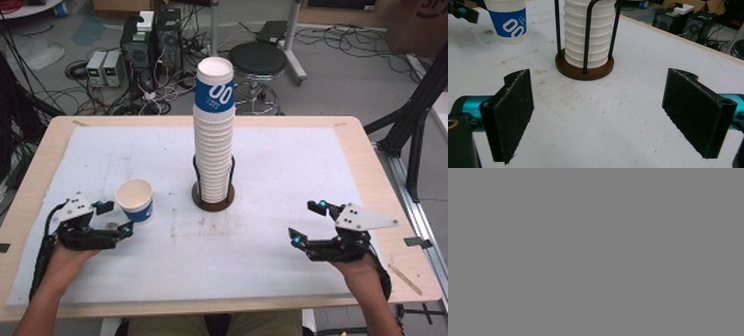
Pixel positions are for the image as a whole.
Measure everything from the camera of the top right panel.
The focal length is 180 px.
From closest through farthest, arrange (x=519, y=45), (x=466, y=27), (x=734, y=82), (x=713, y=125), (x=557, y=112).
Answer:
(x=713, y=125) → (x=557, y=112) → (x=734, y=82) → (x=519, y=45) → (x=466, y=27)

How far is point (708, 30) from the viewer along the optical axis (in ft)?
5.530

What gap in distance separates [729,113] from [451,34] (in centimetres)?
51.0

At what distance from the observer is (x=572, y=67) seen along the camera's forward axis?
310 millimetres

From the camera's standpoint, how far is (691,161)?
0.680ft

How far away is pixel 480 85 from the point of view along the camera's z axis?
0.891 ft

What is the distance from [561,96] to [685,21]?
165.6cm

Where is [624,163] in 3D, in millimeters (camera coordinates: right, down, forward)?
(31, 86, 197)

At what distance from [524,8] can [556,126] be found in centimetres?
25.6

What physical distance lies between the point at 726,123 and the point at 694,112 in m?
0.014

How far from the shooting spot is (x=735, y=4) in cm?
230.0

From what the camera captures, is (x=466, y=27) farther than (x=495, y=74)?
Yes

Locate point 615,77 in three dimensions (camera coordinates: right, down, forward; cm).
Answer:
(3.2, -1.0, 31.6)

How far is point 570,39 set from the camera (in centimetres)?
28.8

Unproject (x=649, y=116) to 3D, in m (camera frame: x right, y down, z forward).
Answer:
(0.073, 0.044, 0.255)

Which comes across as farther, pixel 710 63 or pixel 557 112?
pixel 710 63

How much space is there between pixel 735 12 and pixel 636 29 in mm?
2504

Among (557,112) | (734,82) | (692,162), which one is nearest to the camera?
(692,162)

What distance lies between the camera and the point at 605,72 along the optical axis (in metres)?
0.311

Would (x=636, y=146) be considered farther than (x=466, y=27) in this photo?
No

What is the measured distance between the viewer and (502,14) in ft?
1.093

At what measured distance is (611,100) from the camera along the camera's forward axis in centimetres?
27.3

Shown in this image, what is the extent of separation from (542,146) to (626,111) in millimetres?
120
